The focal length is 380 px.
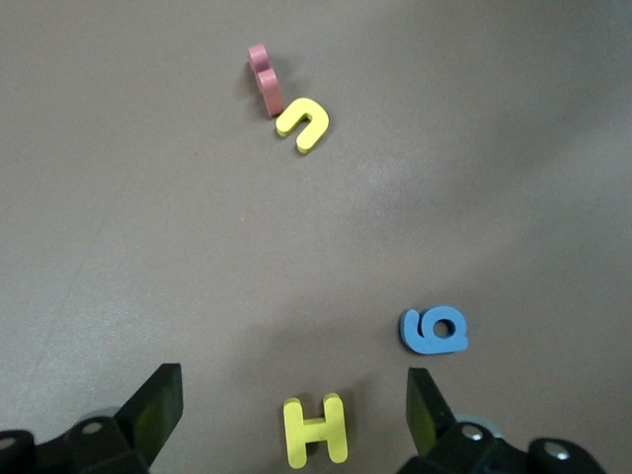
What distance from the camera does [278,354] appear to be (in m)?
0.194

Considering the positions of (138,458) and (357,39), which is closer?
(138,458)

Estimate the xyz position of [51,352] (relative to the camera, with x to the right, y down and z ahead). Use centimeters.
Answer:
(-13.3, 5.5, 18.9)

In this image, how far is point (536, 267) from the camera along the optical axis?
8.02 inches

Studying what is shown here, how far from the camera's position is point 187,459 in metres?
0.187

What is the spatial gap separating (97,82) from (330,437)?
21.8 centimetres

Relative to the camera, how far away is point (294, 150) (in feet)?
0.668

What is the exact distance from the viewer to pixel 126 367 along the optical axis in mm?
190

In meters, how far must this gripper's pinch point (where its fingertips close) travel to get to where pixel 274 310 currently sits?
0.043

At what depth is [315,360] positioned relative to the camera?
19.4 centimetres

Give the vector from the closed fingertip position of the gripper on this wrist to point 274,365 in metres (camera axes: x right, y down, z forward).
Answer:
(-0.012, 0.001, 0.029)

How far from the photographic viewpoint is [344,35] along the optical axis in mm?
210

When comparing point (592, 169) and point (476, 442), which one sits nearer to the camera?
point (476, 442)

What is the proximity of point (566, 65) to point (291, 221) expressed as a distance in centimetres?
17.9

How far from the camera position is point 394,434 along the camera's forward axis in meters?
0.193

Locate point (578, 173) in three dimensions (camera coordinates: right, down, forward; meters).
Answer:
(0.143, -0.038, 0.210)

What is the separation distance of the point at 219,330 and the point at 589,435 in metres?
0.198

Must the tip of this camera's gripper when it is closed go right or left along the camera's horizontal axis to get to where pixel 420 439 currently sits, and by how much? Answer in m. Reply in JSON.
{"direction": "right", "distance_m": 0.045}

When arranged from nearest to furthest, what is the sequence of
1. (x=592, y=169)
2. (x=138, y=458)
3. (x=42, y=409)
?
(x=138, y=458)
(x=42, y=409)
(x=592, y=169)

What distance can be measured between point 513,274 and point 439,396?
0.106 metres

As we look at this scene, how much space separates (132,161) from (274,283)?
98 mm

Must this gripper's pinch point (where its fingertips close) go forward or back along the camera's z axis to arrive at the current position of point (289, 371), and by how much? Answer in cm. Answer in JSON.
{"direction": "forward", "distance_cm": 2.9}

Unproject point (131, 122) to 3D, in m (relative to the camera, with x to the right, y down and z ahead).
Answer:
(-0.099, -0.062, 0.201)

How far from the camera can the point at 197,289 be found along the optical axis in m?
0.195

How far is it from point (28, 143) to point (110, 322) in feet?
0.336

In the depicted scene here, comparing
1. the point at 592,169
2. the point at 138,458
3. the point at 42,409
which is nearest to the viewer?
the point at 138,458

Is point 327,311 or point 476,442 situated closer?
point 476,442
